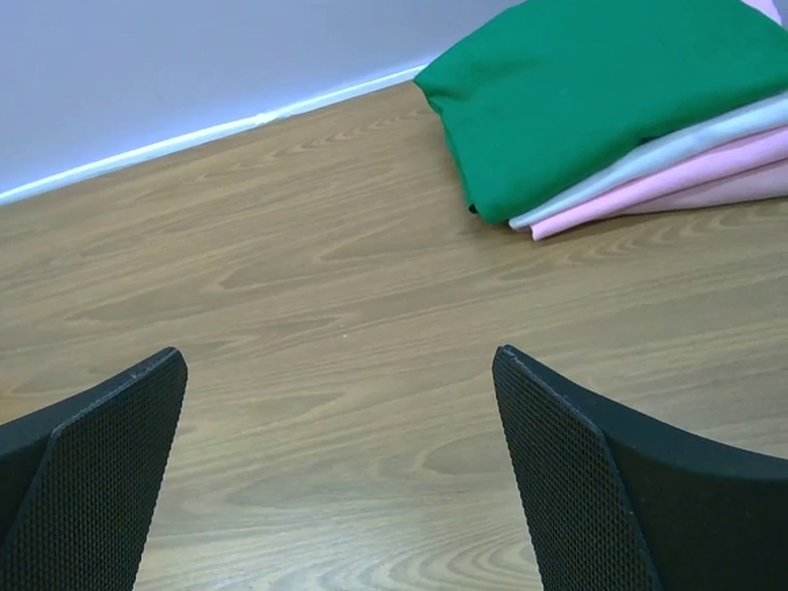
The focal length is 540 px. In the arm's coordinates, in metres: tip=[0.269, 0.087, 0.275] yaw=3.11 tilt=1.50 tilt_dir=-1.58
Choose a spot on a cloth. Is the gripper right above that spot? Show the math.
Cloth: pixel (595, 68)
Spot straight below the gripper: (468, 538)
Error right in the image ~ 0.157 m
Error up in the image ~ 0.314 m
Image right, in the arm's axes = (cos(yaw), sin(yaw)) = (cos(3.11), sin(3.11)) = (-1.000, 0.032)
Image up, in the arm's axes = (-sin(yaw), cos(yaw)) = (-0.032, -1.000)
Move = error right * image right + error up * image up = 0.157 * (-1.000, 0.032) + 0.314 * (-0.032, -1.000) = (-0.167, -0.309) m
Target = tip + move = (0.269, 0.087) + (-0.167, -0.309) = (0.102, -0.222) m
Distance to move = sqrt((-0.167)**2 + (-0.309)**2) = 0.351 m
Lined up (within 0.02 m)? 0.351 >= 0.02, so no
